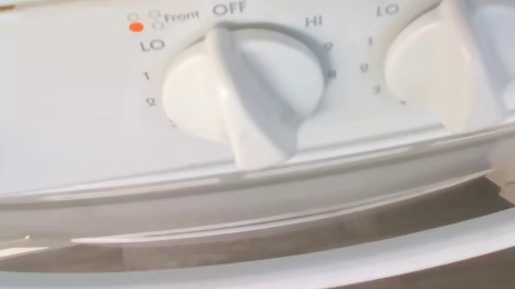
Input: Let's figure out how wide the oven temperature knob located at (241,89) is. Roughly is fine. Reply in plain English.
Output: A grasp on the oven temperature knob located at (241,89) requires a jaw opening of about 4 cm.
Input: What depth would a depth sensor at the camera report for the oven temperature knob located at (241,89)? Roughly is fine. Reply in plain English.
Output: In this image, the depth of the oven temperature knob located at (241,89) is roughly 19 cm.
